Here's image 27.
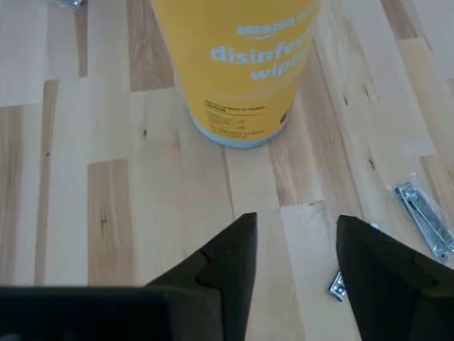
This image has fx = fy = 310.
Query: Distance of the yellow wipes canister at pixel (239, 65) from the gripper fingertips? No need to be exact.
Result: 116 mm
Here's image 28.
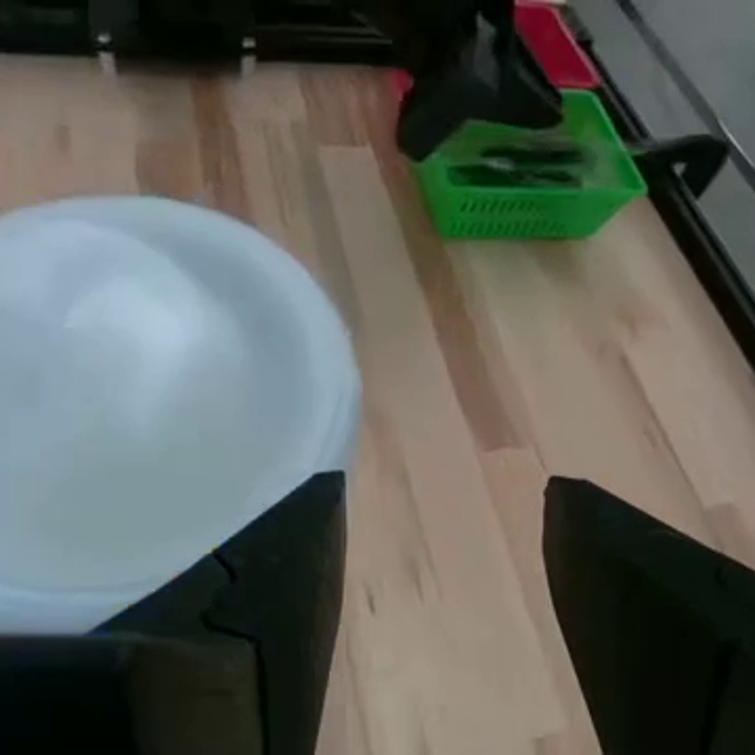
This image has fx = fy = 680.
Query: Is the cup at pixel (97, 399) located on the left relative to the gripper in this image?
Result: Yes
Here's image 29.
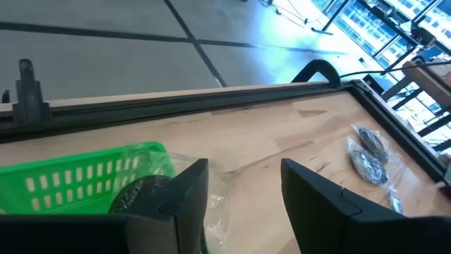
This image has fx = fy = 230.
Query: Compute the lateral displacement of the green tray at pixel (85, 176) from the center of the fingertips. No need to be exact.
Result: 121 mm left
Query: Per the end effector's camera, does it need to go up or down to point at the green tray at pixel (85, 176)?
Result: Down
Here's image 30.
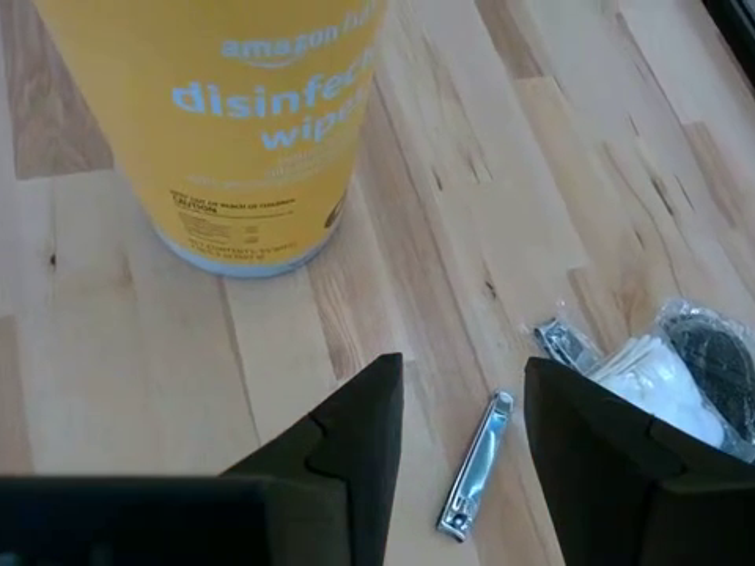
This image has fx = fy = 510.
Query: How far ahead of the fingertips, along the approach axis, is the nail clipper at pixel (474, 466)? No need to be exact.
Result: 115 mm
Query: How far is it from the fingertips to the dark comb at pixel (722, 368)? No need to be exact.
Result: 271 mm
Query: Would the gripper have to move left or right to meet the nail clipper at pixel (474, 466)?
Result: Right
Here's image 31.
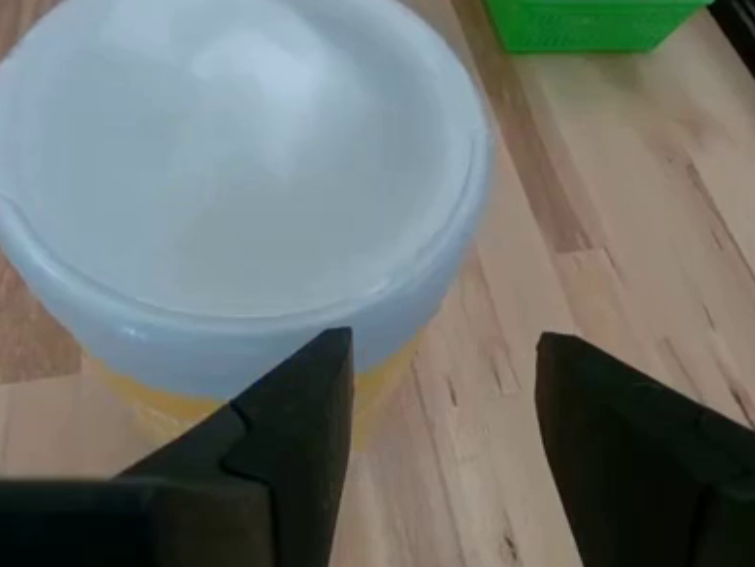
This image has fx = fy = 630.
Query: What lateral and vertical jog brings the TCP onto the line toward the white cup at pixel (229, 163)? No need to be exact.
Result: 42 mm left / 26 mm up
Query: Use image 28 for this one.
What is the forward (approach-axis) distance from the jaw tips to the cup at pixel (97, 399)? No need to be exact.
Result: 35 mm
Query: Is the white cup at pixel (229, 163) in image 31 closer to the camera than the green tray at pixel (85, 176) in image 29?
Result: Yes
